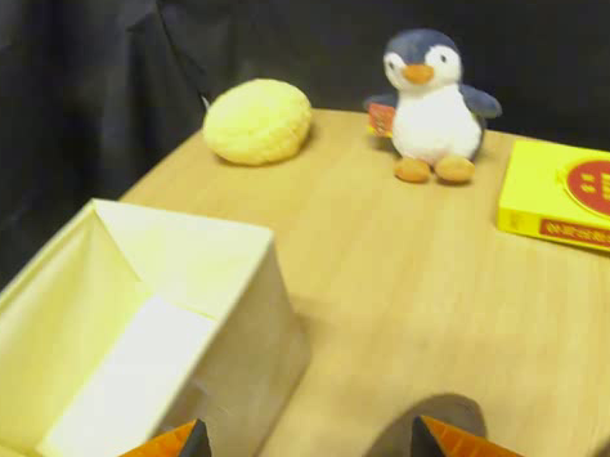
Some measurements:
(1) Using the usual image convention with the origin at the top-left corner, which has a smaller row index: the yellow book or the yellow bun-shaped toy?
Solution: The yellow bun-shaped toy
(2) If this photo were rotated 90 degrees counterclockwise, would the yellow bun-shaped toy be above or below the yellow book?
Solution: Below
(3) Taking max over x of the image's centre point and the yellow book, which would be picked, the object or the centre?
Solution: The object
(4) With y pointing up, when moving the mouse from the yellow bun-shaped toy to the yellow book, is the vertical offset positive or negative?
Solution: Negative
